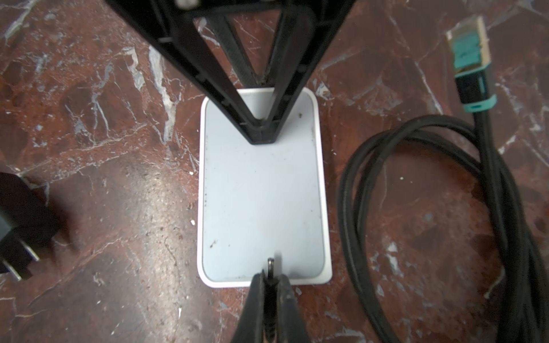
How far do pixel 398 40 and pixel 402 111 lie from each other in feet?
0.179

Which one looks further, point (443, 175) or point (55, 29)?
point (55, 29)

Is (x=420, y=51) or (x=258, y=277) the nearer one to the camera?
(x=258, y=277)

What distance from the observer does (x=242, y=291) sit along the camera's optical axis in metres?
0.119

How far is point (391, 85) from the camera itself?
14.1cm

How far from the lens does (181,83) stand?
0.144m

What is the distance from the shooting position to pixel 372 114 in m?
0.137

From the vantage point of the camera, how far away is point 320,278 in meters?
0.099

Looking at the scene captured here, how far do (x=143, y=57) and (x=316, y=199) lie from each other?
161 millimetres

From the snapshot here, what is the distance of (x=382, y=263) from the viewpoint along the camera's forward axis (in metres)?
0.120

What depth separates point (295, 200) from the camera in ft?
0.346

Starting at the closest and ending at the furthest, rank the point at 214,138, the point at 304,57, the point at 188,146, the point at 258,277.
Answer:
the point at 304,57 → the point at 258,277 → the point at 214,138 → the point at 188,146

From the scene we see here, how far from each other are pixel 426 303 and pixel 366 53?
0.162m

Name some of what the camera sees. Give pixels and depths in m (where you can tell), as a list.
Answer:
- thick cable (505, 213)
- plug (23, 220)
- tabletop (103, 207): 0.129 m
- connector (468, 50): 0.098 m
- box (260, 193): 0.106 m

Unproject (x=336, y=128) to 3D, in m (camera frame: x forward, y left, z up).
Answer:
(0.136, -0.048, 0.029)

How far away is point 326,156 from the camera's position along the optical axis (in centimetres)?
13.2

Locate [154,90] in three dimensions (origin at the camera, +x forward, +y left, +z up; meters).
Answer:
(0.144, 0.084, 0.058)

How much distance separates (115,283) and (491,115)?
27.3 centimetres
